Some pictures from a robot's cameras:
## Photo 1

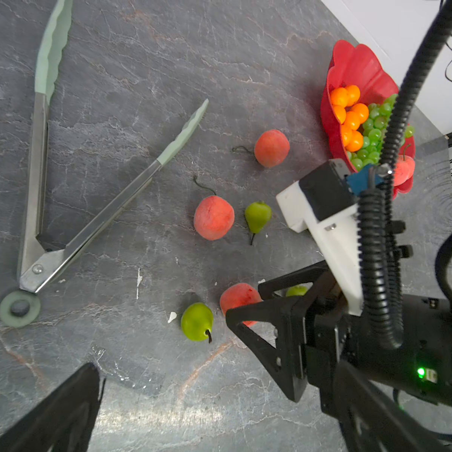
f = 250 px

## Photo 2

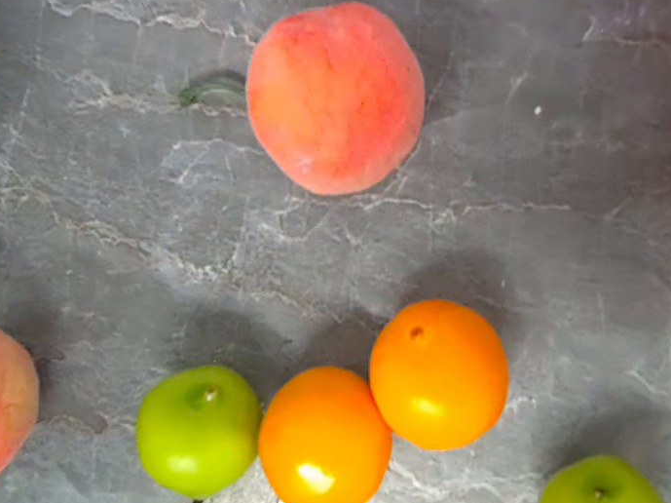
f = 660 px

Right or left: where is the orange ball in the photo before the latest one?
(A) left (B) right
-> B
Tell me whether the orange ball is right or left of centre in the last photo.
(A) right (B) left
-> A
